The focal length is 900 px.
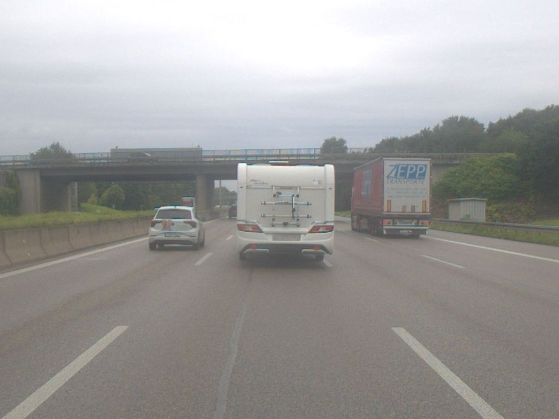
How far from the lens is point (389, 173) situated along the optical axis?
147 feet

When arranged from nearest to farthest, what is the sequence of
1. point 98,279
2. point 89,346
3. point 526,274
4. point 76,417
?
point 76,417
point 89,346
point 98,279
point 526,274

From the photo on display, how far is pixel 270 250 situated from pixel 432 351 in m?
11.6

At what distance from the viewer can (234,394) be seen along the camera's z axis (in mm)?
7298

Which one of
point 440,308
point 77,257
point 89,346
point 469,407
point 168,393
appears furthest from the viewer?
point 77,257

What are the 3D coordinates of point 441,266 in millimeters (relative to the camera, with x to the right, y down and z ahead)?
(4336, 1456, 23872)

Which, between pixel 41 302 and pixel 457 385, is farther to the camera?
pixel 41 302

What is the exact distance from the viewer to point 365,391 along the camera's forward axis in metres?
7.44

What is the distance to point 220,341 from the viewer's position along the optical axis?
10171 millimetres

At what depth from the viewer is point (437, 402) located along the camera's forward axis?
23.2 feet

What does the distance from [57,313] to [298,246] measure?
910 cm

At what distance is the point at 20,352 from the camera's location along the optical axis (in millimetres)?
9233

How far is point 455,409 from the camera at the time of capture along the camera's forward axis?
271 inches

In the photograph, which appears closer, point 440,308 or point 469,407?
point 469,407

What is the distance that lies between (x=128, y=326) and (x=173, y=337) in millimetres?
1114

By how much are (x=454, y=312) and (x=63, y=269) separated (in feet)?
36.8

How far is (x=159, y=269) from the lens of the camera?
71.3ft

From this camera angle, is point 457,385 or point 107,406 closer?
point 107,406

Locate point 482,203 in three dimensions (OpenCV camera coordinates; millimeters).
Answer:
(17628, -535, 77531)

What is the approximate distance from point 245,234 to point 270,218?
68 centimetres

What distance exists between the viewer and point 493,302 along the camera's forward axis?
1472 cm

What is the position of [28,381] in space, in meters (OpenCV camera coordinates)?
(-2.18, 1.42, 7.80)

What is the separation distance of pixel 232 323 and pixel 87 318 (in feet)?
6.45
